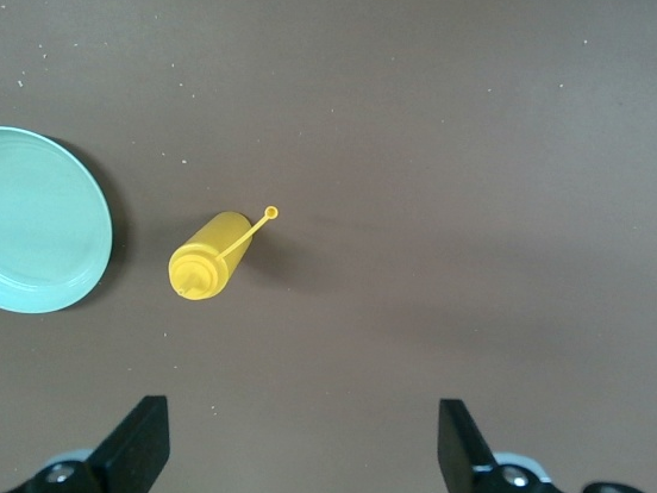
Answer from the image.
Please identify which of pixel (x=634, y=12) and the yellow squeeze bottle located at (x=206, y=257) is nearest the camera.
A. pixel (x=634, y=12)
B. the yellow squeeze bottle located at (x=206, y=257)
B.
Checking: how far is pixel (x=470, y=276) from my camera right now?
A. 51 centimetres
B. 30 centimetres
A.
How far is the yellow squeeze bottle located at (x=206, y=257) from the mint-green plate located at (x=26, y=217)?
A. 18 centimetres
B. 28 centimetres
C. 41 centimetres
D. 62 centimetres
B.
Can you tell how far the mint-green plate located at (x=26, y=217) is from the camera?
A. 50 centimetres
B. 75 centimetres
A.
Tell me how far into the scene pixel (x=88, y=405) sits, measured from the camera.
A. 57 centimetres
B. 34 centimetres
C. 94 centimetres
A.
